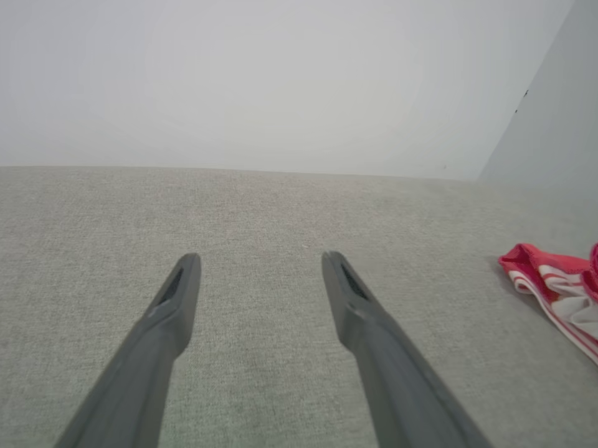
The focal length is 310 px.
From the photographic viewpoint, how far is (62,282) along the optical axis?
0.615ft

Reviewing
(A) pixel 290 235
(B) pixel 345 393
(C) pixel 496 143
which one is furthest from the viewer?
(C) pixel 496 143

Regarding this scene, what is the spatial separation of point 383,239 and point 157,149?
39.4 cm

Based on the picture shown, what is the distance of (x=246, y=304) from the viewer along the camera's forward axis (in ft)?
0.653

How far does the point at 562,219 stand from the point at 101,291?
511 mm

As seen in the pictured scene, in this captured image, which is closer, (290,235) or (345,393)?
(345,393)

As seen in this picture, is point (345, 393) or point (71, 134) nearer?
point (345, 393)

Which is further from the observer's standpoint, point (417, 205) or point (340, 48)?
point (340, 48)

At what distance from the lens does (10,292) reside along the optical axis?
17.4 centimetres

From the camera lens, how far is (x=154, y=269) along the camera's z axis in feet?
0.691

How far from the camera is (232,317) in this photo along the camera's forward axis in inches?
7.46

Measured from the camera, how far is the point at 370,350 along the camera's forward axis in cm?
7.3

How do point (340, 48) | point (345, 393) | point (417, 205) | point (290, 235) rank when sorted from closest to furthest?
point (345, 393)
point (290, 235)
point (417, 205)
point (340, 48)

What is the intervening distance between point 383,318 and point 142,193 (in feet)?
0.939

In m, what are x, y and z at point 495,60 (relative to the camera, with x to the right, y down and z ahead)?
(0.370, -0.310, 0.597)

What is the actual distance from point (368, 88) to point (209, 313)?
1.633 ft

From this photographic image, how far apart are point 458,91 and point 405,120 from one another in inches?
4.48

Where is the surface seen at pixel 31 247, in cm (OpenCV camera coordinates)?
(-20.2, 1.9, 20.7)

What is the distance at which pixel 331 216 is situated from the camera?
0.305 m

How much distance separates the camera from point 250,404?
6.01 inches

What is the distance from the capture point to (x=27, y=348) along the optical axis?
15.0cm

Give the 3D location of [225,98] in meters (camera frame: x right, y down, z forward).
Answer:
(-0.118, -0.204, 0.476)

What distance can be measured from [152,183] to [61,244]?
4.71 inches
